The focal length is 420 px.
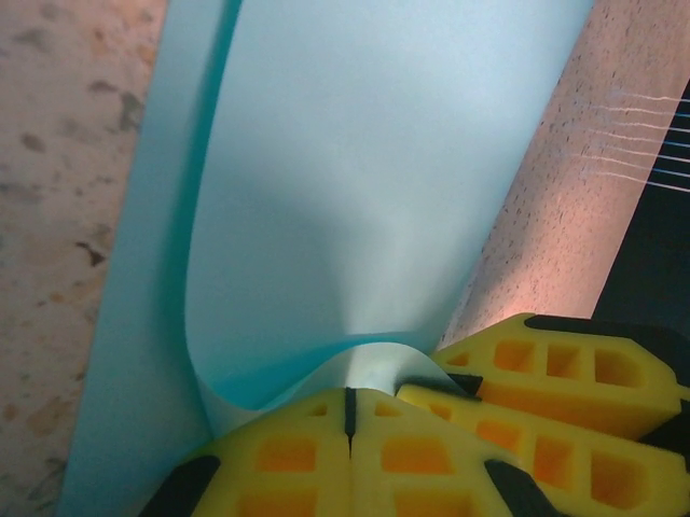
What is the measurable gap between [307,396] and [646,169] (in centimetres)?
51.0

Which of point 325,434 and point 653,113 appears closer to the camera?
point 325,434

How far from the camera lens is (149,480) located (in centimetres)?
6.0

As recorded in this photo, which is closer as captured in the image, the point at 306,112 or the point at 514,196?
the point at 306,112

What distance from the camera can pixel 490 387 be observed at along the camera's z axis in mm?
105

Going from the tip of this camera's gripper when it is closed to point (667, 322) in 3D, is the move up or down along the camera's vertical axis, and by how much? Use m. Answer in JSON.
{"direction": "down", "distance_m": 0.055}

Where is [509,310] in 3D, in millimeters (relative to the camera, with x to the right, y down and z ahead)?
(75, 24, 191)

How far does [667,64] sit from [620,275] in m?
0.37

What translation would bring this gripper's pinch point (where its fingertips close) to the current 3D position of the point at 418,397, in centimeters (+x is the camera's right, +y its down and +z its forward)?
(1.8, 0.2, 1.5)

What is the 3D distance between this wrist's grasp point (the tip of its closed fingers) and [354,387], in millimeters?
6

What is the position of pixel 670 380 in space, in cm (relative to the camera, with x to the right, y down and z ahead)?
(7.4, 2.8, 9.4)

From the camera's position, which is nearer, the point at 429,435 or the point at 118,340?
the point at 118,340

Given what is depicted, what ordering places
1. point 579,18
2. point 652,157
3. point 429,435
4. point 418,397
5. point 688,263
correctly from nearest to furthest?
point 429,435 → point 418,397 → point 579,18 → point 652,157 → point 688,263

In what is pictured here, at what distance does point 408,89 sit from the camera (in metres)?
0.08

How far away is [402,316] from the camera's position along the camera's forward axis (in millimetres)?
107

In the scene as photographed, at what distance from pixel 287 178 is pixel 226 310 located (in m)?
0.02

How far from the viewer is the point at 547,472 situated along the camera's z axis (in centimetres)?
8.8

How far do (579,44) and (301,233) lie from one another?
13.3cm

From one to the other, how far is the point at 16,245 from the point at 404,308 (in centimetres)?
8.3

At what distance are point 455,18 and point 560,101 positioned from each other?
8.6 centimetres

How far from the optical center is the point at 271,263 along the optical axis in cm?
6.5

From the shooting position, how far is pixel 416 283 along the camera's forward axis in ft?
0.35

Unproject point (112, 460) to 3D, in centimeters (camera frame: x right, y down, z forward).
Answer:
(-3.0, 2.7, 5.4)

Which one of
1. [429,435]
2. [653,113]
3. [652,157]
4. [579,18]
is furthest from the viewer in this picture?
[652,157]

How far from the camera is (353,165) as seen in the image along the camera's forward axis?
0.236ft

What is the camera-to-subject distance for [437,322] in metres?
0.13

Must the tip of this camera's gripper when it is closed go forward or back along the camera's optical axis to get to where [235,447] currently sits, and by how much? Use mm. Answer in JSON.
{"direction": "back", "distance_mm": 27}
